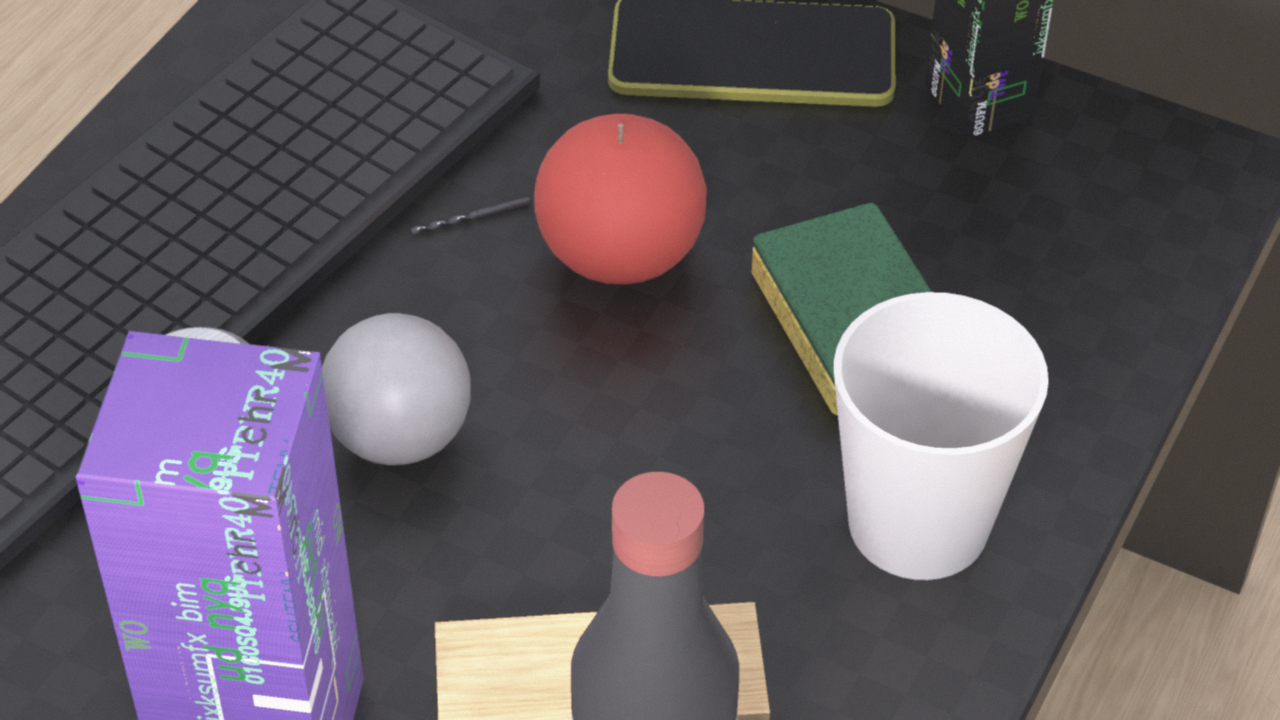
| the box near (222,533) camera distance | 34.7 in. |
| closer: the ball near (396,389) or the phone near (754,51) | The ball. |
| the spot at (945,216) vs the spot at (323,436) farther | The spot at (945,216). |
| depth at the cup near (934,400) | 43.6 in. |
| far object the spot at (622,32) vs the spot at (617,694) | The spot at (622,32). |
